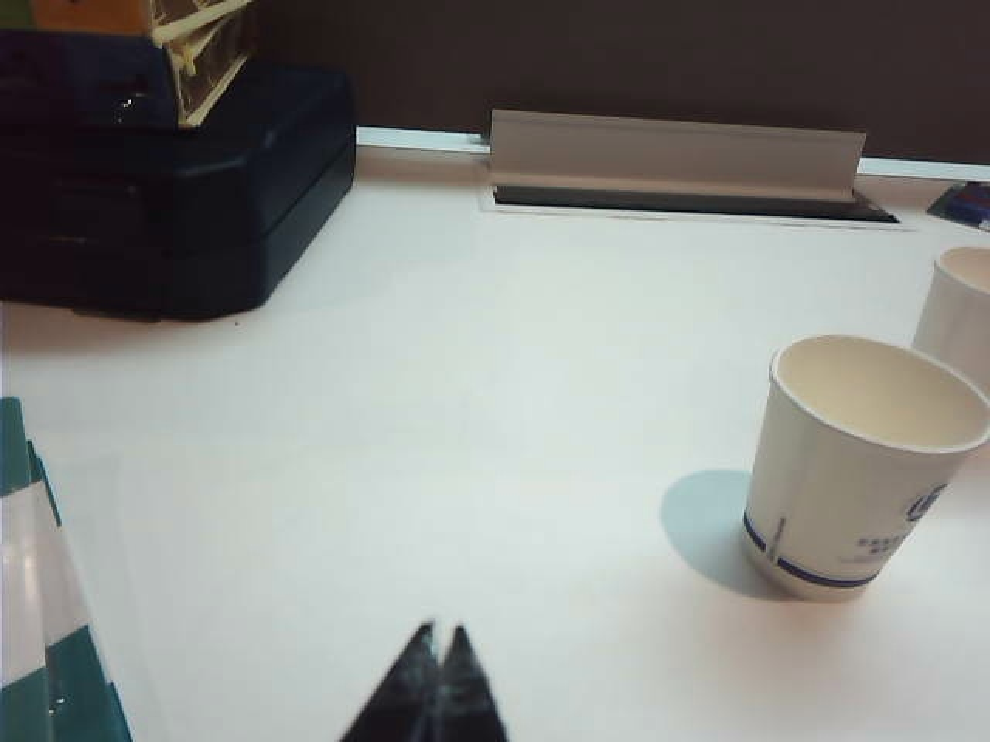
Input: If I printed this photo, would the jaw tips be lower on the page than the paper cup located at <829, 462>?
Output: Yes
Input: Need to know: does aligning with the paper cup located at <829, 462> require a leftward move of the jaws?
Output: No
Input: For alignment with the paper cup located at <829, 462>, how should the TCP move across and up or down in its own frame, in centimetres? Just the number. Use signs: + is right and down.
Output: [11.6, 6.2]
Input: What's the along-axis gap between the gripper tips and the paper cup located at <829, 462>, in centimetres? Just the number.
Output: 12.9
